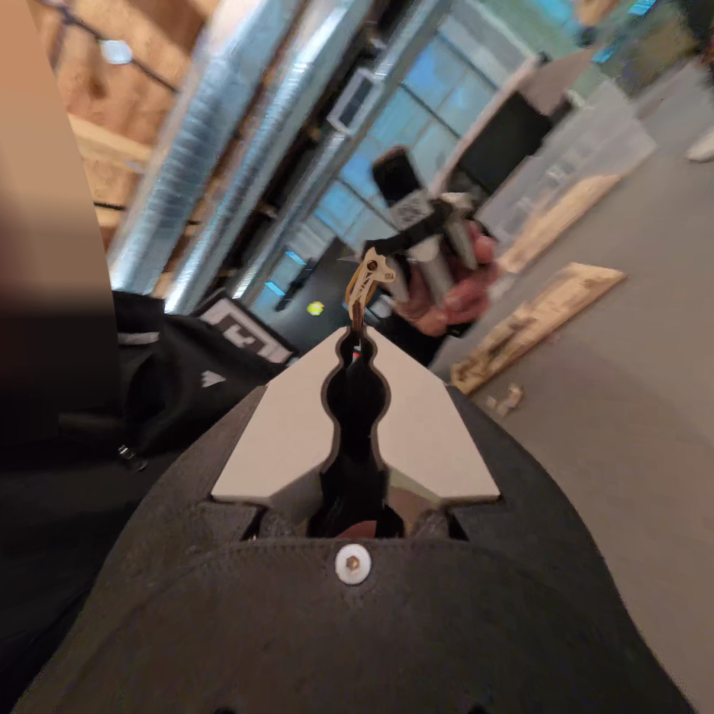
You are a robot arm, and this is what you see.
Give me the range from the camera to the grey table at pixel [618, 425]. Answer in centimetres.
14.4
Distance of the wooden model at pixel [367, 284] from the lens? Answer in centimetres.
14.0
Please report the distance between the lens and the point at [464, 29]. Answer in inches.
160.1
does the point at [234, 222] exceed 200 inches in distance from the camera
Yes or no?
no
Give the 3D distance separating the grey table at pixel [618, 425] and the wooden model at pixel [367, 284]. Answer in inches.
5.4
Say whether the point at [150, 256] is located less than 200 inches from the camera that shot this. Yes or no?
yes
